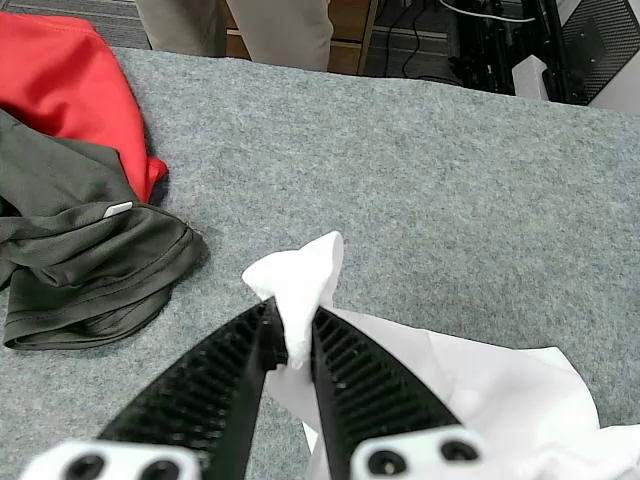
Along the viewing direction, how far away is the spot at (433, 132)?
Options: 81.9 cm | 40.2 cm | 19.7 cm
40.2 cm
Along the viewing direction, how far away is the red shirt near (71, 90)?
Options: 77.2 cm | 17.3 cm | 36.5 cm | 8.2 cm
36.5 cm
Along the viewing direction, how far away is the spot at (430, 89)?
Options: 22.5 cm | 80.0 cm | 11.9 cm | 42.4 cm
42.4 cm
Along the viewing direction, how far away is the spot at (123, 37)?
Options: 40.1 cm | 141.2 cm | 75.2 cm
141.2 cm
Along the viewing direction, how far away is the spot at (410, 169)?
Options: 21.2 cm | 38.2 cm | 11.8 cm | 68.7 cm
38.2 cm
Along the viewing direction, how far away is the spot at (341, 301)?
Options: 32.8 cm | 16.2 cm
32.8 cm
